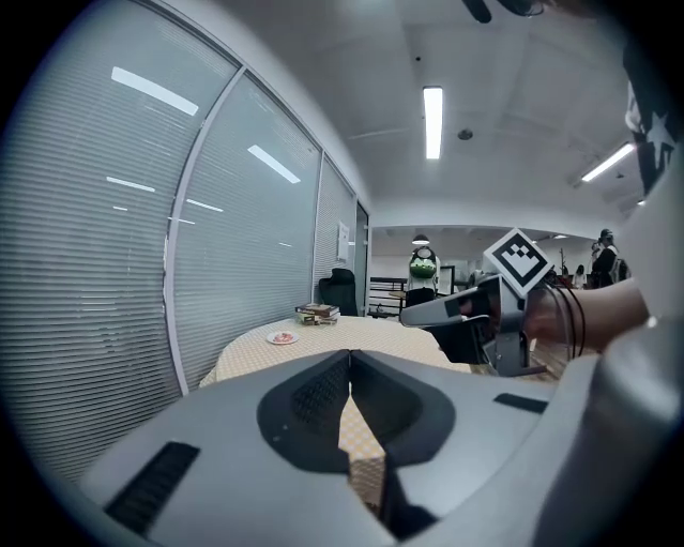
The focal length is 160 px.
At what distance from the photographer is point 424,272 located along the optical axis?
1.843 metres

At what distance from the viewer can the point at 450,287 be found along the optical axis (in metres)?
2.042

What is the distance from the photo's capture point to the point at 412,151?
2374mm

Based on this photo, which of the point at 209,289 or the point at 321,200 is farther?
the point at 321,200

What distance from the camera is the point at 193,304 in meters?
0.590

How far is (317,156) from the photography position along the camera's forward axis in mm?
1434

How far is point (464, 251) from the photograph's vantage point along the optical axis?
3.620 meters

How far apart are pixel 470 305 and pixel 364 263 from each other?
3249 mm

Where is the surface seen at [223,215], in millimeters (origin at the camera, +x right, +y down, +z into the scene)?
(-617, -300, 705)

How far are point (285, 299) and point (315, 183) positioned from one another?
43.99 inches

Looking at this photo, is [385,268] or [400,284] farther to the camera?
[385,268]

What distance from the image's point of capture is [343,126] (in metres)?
1.899

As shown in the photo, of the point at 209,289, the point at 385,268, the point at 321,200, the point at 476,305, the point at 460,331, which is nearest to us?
the point at 476,305

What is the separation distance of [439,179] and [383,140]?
156.4 cm

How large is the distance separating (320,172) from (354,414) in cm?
181.7

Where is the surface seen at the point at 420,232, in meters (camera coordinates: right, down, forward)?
(2.222, -1.161, 4.267)

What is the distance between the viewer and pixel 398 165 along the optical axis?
293.7 centimetres

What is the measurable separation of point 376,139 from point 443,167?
154.5cm

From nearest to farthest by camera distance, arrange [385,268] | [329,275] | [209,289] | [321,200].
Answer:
[209,289], [321,200], [329,275], [385,268]

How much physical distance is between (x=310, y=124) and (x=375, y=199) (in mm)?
2435

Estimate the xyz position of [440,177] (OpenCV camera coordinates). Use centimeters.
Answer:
(213.8, -210.2, 288.8)

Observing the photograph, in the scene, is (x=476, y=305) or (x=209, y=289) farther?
(x=209, y=289)

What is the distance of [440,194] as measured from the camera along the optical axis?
2.925 metres
